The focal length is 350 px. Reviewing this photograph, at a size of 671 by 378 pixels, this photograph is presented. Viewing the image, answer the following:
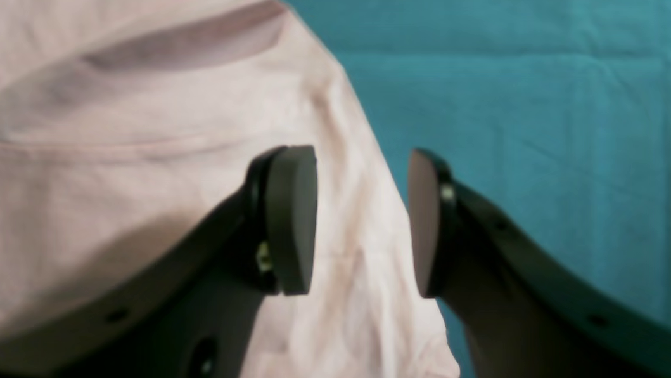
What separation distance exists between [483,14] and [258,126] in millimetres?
144

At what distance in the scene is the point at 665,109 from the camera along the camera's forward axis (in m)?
0.223

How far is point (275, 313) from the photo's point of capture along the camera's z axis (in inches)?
7.04

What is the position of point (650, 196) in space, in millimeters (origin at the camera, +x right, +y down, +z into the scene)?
(217, 5, 223)

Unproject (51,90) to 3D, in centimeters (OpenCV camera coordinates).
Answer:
(-12.7, -4.4, 16.4)

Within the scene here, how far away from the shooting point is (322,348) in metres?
0.183

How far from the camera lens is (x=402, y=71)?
0.189 m

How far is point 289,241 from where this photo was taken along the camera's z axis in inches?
3.50

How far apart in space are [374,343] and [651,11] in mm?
285

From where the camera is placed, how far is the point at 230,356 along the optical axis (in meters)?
0.084

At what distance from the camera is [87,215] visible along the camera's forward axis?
0.547ft

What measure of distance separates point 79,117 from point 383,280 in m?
0.167

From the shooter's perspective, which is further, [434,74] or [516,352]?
[434,74]

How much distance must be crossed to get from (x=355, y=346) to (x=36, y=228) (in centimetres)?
16.1

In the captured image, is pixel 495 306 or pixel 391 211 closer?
pixel 495 306

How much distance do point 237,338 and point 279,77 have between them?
0.130 m

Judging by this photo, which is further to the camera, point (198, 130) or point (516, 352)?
point (198, 130)

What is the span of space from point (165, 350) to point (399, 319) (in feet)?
0.501

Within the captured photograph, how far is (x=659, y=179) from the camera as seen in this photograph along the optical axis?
0.224m

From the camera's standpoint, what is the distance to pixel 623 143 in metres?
0.217

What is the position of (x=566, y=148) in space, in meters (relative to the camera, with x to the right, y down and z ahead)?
(0.146, -0.026, 0.209)
